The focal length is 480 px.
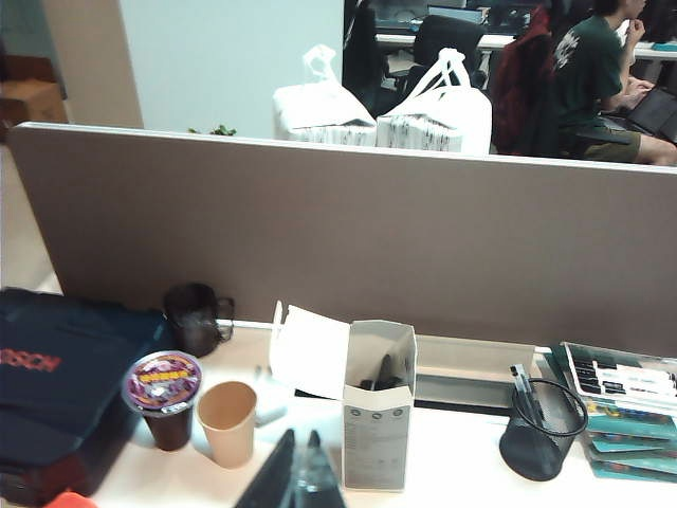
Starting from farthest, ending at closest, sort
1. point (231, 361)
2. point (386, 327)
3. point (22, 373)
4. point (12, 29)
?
point (12, 29), point (231, 361), point (22, 373), point (386, 327)

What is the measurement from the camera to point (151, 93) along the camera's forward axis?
6.487 ft

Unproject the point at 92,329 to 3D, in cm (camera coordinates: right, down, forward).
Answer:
(-37.8, 11.0, 71.5)

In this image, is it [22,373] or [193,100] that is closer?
[22,373]

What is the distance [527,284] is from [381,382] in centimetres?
27.5

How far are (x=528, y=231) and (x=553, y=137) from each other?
1932 millimetres

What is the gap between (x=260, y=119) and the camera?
198.5 centimetres

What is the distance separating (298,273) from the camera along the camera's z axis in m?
0.762

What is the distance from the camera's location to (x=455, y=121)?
40.64 inches

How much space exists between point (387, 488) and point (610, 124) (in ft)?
8.222

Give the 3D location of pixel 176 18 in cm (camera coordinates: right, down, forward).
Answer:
(-64.6, -89.2, 181.8)

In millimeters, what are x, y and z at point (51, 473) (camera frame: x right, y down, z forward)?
(-333, 245, 540)

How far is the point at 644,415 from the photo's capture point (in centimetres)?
66.1

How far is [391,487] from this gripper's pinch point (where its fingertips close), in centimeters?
57.2

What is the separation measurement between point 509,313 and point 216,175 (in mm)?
497

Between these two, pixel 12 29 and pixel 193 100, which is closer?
pixel 193 100

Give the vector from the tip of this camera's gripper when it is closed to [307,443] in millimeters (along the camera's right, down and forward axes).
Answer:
(-46, 222, 569)

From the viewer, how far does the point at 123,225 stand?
29.19 inches

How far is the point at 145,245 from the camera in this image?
758 millimetres

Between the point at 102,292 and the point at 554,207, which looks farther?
the point at 102,292

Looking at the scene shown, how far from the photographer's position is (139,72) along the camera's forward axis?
193.7 centimetres

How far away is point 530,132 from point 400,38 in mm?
1516

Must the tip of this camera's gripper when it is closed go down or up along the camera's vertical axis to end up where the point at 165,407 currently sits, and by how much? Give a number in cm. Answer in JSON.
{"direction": "down", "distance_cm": 14.3}

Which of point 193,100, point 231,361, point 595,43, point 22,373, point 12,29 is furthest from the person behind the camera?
point 12,29

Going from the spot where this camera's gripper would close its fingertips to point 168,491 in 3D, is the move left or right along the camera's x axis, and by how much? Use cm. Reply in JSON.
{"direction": "left", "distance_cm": 21.3}

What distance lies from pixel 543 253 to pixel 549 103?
1.880m

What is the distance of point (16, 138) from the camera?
67.7 cm
